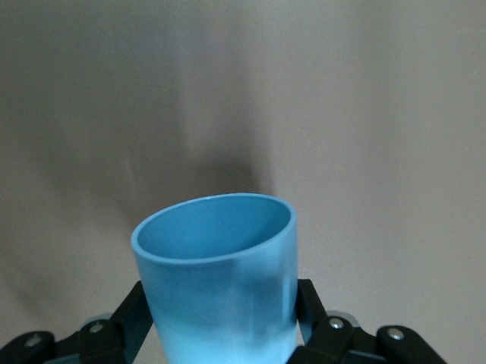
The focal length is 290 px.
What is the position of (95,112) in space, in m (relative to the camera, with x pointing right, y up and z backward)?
(-0.091, 0.044, -0.178)

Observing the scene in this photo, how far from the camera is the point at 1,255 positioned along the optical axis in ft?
0.58

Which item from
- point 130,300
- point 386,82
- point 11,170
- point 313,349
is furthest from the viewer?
point 386,82

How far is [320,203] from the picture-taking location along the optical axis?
7.85 inches

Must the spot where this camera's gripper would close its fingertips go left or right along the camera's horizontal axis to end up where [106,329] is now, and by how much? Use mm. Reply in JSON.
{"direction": "left", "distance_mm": 41}

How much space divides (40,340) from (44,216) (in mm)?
98

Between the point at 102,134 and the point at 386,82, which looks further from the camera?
the point at 386,82

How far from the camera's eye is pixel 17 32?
17.0 cm

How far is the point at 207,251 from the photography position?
168 millimetres

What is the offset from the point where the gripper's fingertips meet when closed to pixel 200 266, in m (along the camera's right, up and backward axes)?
(-0.005, 0.029, 0.057)

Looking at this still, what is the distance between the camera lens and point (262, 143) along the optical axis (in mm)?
192

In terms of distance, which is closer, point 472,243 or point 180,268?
point 180,268

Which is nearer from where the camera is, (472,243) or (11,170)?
(11,170)

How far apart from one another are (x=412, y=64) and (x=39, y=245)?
0.891 ft

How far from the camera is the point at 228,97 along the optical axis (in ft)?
0.62

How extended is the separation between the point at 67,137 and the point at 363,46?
19.9cm

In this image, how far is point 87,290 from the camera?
18.3 centimetres

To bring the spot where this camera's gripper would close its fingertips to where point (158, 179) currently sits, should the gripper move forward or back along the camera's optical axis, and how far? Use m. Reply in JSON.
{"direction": "forward", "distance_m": 0.022}

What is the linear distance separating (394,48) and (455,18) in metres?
0.05

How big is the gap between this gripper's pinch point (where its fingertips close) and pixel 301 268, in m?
0.06

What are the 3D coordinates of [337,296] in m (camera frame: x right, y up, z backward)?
(0.065, -0.079, -0.205)

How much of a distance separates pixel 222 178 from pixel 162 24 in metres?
0.10

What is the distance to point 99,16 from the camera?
176mm

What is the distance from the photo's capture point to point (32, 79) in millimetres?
173

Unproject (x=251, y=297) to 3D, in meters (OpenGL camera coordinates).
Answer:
(0.003, -0.044, -0.114)

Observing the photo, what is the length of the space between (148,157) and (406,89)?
0.18 meters

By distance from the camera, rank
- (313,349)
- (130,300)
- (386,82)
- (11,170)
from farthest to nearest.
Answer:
(386,82) → (11,170) → (130,300) → (313,349)
